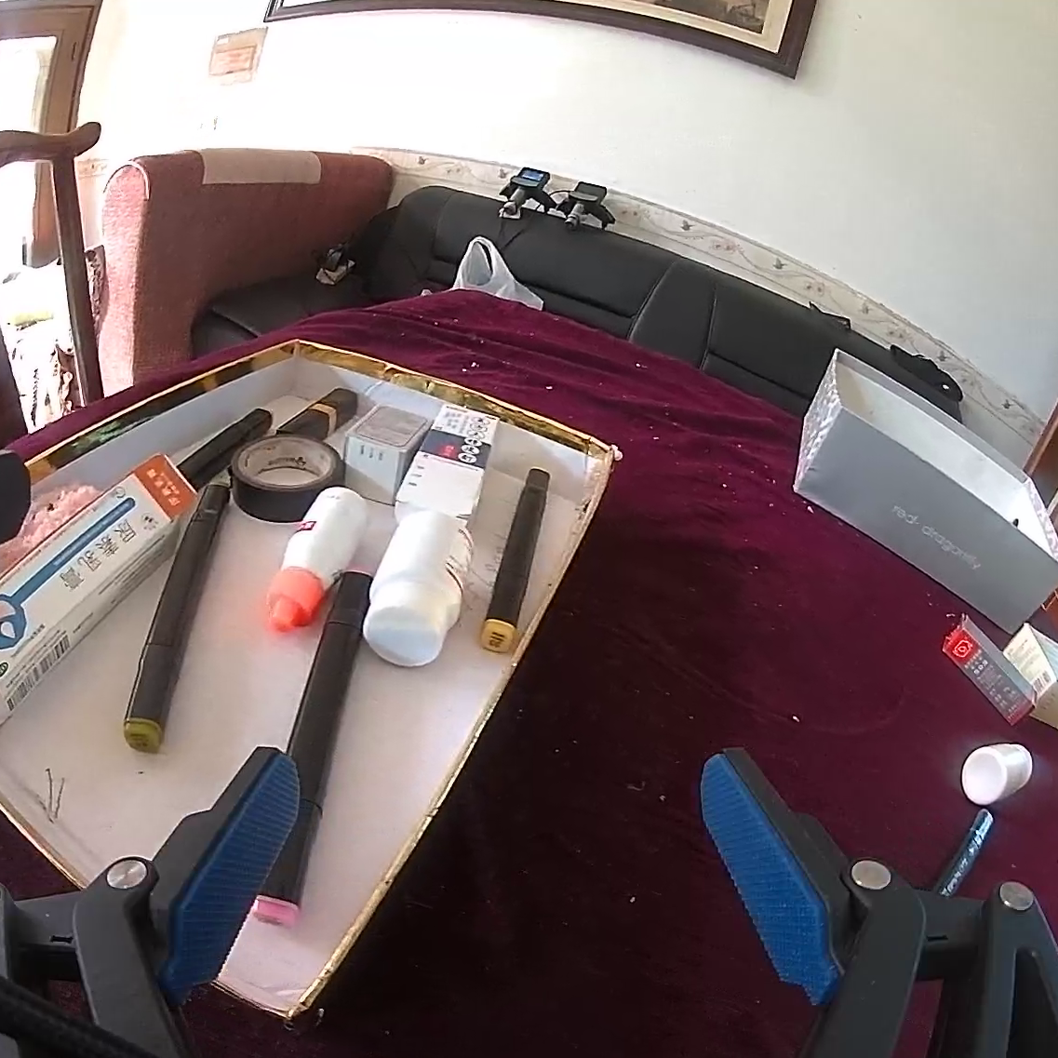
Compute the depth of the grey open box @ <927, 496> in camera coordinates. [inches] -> 15.0 in
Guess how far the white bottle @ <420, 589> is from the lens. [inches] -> 8.2 in
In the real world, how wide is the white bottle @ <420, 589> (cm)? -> 3.4 cm
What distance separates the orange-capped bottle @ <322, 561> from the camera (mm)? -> 220 mm
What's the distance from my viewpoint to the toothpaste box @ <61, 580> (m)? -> 0.169 m
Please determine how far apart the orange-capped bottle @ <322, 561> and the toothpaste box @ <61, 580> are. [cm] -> 10.6 cm
